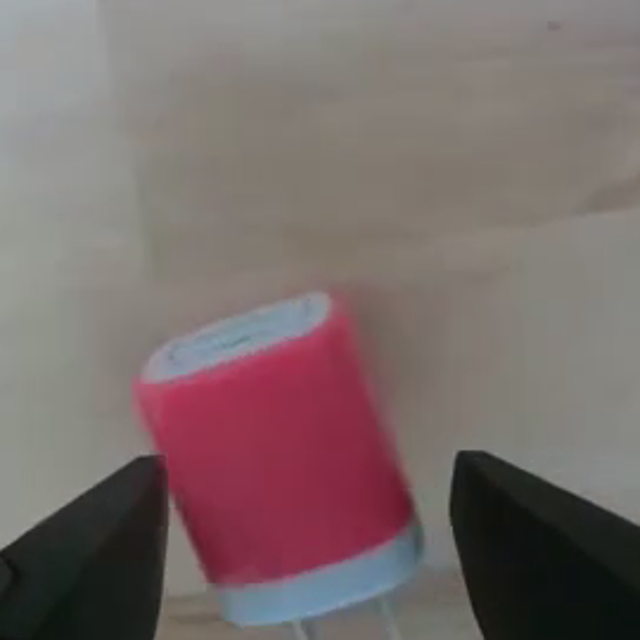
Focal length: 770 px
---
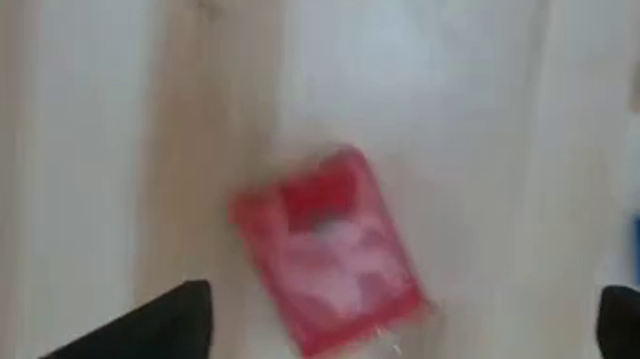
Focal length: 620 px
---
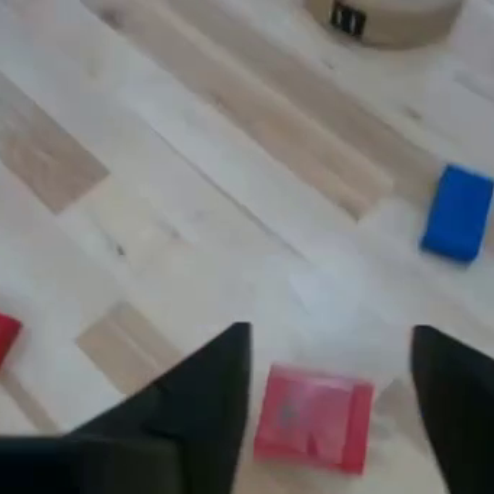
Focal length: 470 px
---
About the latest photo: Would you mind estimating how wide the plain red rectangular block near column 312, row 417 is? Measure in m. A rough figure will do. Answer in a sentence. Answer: I'd say 0.05 meters.
